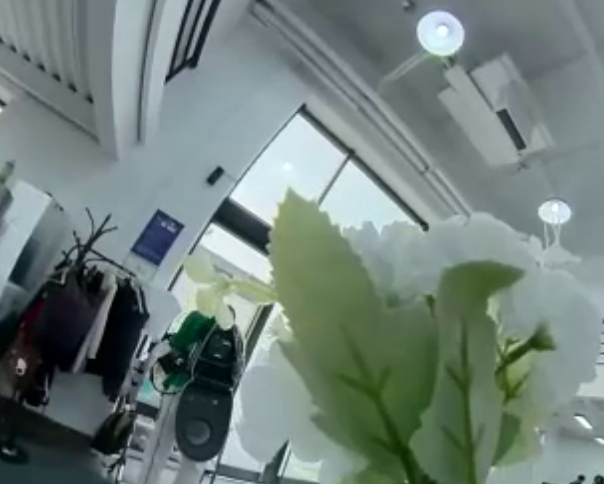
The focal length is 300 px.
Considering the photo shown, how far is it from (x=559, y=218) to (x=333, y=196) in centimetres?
334.5

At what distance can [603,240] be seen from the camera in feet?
11.861

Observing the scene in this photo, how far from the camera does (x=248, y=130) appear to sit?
12.134 feet

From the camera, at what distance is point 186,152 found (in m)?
3.310

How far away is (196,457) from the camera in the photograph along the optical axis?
157.3 cm

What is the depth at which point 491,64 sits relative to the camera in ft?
10.374

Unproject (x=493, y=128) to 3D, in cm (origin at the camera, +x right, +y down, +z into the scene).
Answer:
(234.7, -169.5, 358.3)

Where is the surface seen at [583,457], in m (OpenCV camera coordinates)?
(5.750, 4.441, 3.362)

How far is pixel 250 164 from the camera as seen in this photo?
11.897 feet

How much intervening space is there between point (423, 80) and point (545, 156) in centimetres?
230.5

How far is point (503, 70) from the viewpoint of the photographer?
3.108 m

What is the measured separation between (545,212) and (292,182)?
3.638 m

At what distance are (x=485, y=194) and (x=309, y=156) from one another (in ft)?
10.850

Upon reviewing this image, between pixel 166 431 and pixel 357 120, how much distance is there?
4152 mm

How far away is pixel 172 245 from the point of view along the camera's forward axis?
304.8 cm

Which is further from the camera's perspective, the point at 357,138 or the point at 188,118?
the point at 357,138

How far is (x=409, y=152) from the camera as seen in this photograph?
4.285m

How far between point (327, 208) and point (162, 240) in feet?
6.609

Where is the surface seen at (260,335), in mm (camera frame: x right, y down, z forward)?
(-492, 987, 3365)
